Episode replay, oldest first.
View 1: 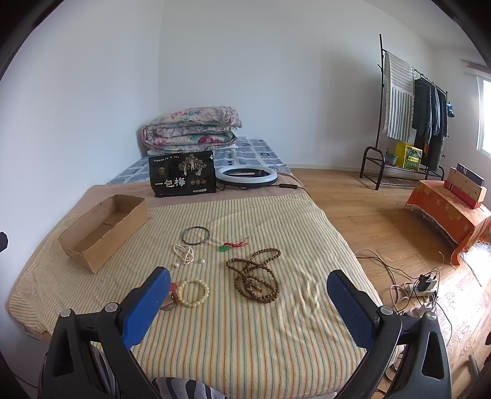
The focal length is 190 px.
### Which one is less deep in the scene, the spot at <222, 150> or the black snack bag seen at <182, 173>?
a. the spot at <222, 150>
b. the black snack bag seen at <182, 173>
b

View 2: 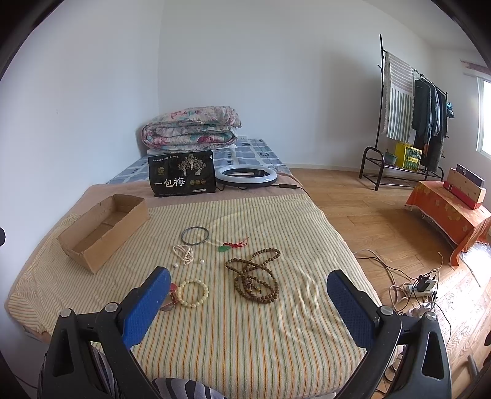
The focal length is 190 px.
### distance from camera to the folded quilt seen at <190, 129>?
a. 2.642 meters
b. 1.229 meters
b

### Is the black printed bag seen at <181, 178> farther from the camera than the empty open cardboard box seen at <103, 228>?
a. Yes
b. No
a

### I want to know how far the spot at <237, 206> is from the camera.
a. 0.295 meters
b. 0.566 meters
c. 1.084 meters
b

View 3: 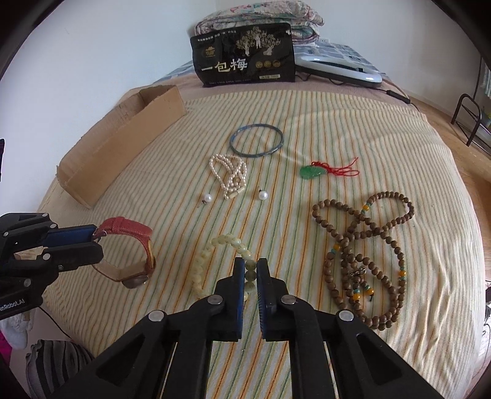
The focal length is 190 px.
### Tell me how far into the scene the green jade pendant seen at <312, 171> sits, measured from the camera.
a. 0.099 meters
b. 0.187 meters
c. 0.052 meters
b

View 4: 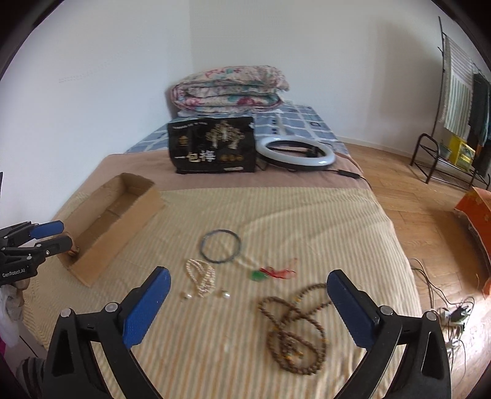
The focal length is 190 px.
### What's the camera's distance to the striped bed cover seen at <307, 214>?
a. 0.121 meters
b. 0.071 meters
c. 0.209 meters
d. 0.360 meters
d

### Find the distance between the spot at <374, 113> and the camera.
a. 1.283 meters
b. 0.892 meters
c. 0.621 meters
a

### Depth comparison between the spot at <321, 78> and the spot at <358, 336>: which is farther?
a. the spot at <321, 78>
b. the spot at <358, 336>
a

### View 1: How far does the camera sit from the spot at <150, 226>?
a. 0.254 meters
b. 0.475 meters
b

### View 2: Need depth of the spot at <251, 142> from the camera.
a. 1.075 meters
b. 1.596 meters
b

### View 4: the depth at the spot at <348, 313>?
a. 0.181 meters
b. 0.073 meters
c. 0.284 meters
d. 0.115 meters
b

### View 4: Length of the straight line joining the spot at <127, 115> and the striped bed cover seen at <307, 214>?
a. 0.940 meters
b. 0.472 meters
a

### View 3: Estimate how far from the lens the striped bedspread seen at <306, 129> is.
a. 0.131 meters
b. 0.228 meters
b

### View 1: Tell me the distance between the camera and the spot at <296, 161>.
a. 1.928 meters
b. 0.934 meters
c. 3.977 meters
a

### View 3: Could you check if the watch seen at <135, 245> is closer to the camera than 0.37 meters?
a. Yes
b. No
a

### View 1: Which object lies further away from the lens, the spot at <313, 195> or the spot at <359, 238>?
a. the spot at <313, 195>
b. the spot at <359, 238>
a

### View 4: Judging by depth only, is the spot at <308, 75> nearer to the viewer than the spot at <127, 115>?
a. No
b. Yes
a

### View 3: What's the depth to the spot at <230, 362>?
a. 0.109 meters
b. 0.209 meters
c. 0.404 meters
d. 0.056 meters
a

